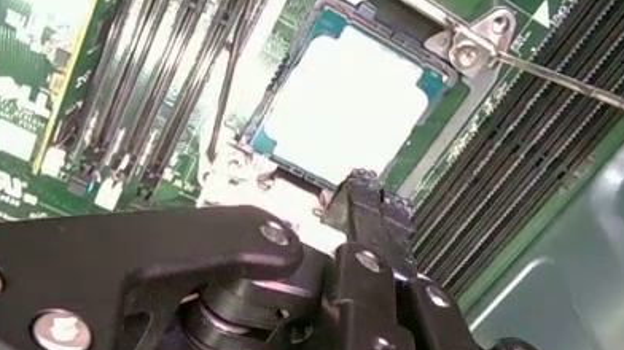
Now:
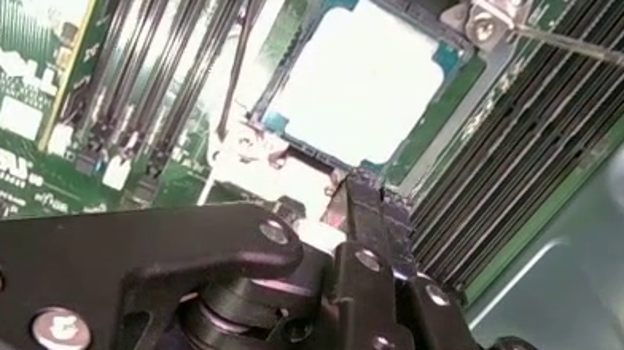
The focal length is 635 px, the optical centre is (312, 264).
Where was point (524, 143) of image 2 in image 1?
[508, 165]
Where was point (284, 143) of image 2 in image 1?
[272, 165]
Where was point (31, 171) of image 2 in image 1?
[25, 190]
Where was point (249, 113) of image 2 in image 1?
[238, 136]
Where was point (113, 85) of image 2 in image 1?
[105, 108]
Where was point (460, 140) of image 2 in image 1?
[446, 161]
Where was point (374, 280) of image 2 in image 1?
on the gripper
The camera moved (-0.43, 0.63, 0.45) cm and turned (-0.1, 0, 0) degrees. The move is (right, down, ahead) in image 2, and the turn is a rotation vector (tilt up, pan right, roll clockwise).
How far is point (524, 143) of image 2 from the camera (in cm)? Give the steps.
Same point in image 1: (508, 165)
Lens distortion: small
Without the rotation = (508, 165) rotated by (0.1, 0, 0) degrees = (508, 164)
Disparity in y = 164 − 143 = 21 px
Pixels from centre = 164 − 264 = -100 px
Depth = (focal length × move down − pixels from centre × move ahead) ÷ disparity = (635 × 0.63 − (-100) × 0.45) ÷ 21 = (400.05 − (-45)) ÷ 21 = 445.05 ÷ 21 = 21.2 cm
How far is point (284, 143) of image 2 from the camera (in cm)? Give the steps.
Same point in image 1: (272, 165)
Lens distortion: small
Without the rotation = (272, 165) rotated by (0.1, 0, 0) degrees = (272, 164)
Disparity in y = 164 − 143 = 21 px
Pixels from centre = 164 − 264 = -100 px
Depth = (focal length × move down − pixels from centre × move ahead) ÷ disparity = (635 × 0.63 − (-100) × 0.45) ÷ 21 = (400.05 − (-45)) ÷ 21 = 445.05 ÷ 21 = 21.2 cm
